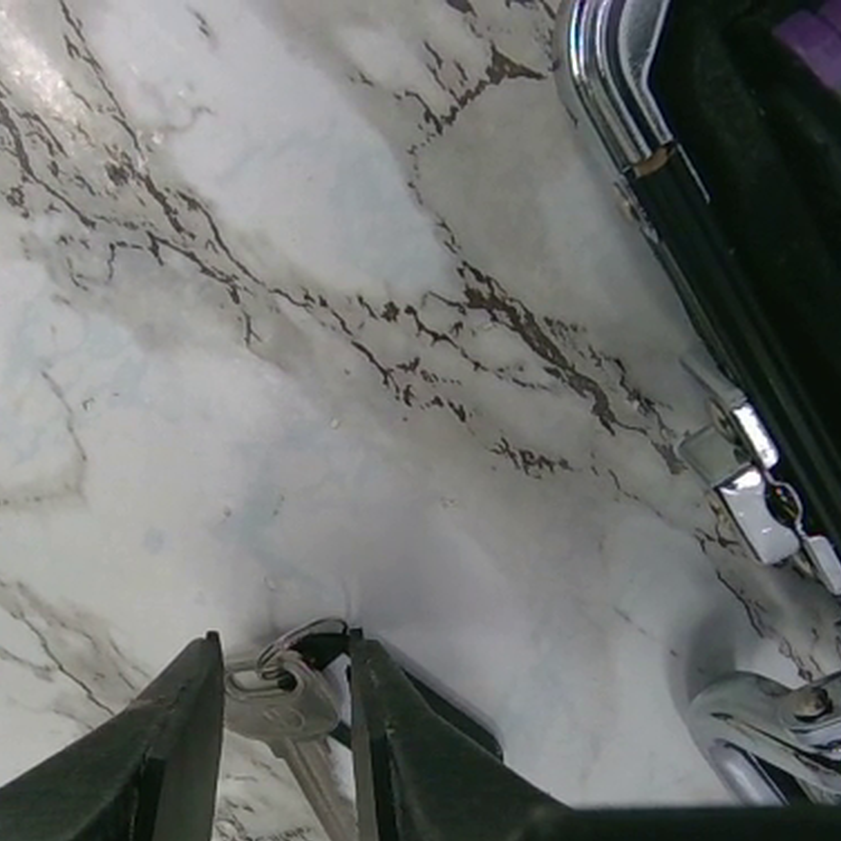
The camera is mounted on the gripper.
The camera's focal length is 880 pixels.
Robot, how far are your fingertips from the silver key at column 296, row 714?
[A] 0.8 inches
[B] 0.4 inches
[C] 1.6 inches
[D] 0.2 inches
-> [A] 0.8 inches
